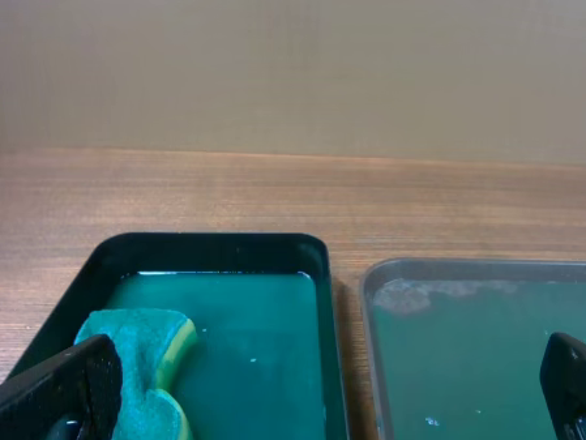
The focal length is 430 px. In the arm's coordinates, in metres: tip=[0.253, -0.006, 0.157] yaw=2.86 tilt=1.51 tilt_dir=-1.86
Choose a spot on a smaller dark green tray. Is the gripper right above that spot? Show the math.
Smaller dark green tray: at (252, 324)
Going straight down, the gripper lands: below the picture
Offset right in the picture: about -0.051 m
Offset up in the picture: about 0.172 m
Picture right, in the arm's axes = (cos(yaw), sin(yaw)) = (cos(2.86), sin(2.86)) = (-0.961, 0.278)
Picture up, in the arm's axes = (-sin(yaw), cos(yaw)) = (-0.278, -0.961)
Move = offset right * picture right + offset up * picture up = -0.051 * (-0.961, 0.278) + 0.172 * (-0.278, -0.961) = (0.001, -0.179) m
Target = tip + move = (0.253, -0.006) + (0.001, -0.179) = (0.254, -0.185) m
Distance to move = sqrt(0.001^2 + (-0.179)^2) = 0.179 m
Lined up (within 0.02 m)? 0.179 >= 0.02, so no
